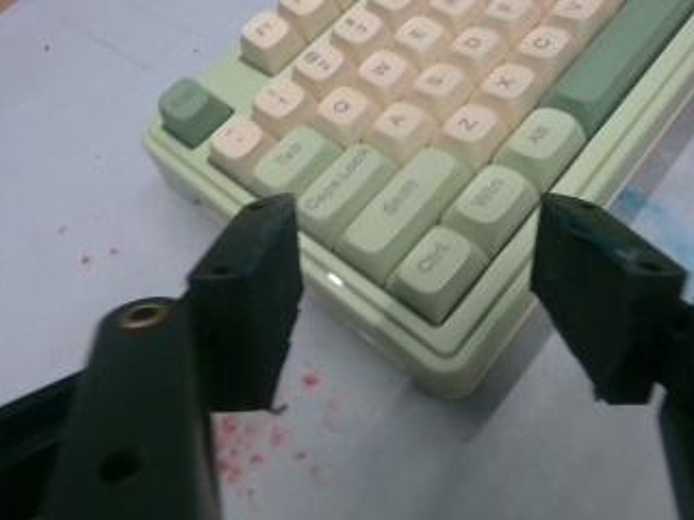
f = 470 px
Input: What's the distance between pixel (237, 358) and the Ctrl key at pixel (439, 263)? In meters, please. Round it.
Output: roughly 0.06 meters
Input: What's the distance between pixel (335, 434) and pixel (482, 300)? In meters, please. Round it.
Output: roughly 0.06 meters
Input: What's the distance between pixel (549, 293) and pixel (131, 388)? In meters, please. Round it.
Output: roughly 0.08 meters
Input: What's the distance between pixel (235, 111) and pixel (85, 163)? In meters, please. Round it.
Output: roughly 0.10 meters
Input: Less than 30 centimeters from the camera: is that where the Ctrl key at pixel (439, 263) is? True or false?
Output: true
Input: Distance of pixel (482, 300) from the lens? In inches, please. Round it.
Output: roughly 4 inches
